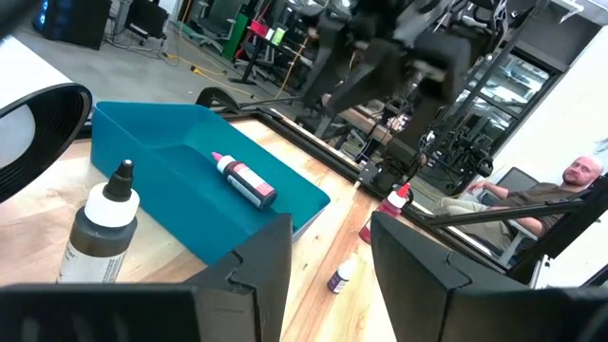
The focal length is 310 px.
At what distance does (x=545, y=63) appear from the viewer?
3519 millimetres

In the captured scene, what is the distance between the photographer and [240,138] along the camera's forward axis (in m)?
0.47

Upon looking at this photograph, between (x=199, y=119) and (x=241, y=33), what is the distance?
13.700 ft

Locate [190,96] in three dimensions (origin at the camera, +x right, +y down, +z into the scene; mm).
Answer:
(-1190, -806, 3159)

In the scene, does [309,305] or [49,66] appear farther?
[309,305]

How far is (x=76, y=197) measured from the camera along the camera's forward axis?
0.29 meters

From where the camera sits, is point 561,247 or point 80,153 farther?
point 561,247

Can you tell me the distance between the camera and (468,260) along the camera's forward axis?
0.07 metres

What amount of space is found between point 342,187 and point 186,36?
4.55 metres

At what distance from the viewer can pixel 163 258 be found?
0.941ft

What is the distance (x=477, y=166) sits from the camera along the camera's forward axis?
6.397 feet

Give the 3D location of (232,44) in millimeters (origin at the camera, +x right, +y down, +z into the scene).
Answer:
(-1021, -1806, 4241)

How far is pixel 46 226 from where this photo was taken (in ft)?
0.83

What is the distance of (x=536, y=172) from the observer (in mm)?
3564

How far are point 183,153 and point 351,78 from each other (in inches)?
11.80

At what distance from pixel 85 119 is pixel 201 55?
4450 millimetres

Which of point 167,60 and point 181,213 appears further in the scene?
point 167,60

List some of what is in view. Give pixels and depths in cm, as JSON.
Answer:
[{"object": "pink-topped food coloring bottle", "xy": [245, 180], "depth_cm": 43.3}, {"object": "table", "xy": [318, 239], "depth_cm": 45.9}]
